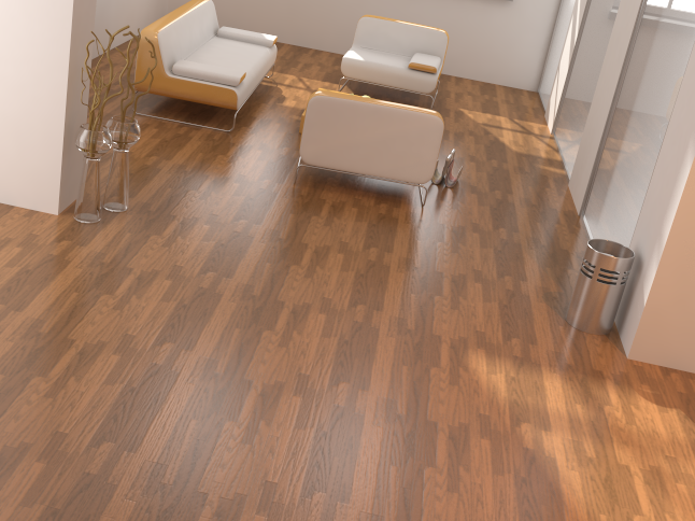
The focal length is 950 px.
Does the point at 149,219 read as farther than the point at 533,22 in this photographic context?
No

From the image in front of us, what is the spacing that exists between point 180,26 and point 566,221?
3423 millimetres

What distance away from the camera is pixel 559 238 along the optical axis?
6436mm

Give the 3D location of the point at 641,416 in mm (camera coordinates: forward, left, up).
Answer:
(4458, -1336, -705)

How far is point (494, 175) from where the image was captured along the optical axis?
7467mm

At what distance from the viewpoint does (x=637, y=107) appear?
5930 mm

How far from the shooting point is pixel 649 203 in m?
5.15

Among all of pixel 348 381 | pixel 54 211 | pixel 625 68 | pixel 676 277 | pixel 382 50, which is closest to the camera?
pixel 348 381

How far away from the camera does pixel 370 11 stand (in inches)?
414

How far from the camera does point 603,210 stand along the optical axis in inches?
248

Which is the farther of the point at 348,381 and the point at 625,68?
the point at 625,68

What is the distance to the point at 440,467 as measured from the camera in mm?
3785

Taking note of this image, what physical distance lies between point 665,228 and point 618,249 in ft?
1.49

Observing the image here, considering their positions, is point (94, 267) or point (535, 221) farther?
point (535, 221)

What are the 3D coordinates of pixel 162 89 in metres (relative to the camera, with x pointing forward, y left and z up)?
(7.19, 1.41, 1.30)

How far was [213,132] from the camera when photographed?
23.6ft

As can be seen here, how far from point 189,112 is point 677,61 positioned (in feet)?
12.6

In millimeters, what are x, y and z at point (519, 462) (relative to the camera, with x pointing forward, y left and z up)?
(3924, -689, -811)

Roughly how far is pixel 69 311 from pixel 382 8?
23.1 ft

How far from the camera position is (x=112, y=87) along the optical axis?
785cm

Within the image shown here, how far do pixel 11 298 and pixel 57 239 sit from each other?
2.36ft

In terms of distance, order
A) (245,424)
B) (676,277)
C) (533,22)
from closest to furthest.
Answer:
(245,424), (676,277), (533,22)

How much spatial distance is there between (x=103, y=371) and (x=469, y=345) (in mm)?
1821
